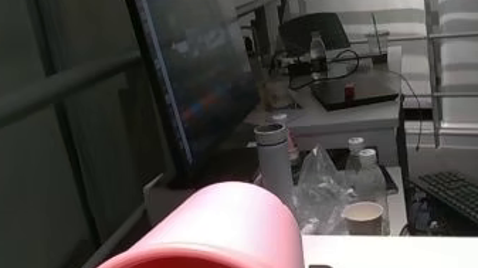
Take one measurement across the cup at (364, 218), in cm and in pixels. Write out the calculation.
True size ≈ 6.8 cm
Edge pixels: (343, 218), (382, 218)
Apparent size = 382 − 343 = 39 px
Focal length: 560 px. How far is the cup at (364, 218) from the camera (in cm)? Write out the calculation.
Depth = focal length × true size / apparent size = 560 × 6.8 / 39 = 97.6 cm
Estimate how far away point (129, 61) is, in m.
1.21
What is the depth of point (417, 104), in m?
3.11
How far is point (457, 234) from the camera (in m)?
1.16
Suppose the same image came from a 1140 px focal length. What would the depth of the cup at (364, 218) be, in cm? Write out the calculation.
Depth = focal length × true size / apparent size = 1140 × 6.8 / 39 = 198.8 cm
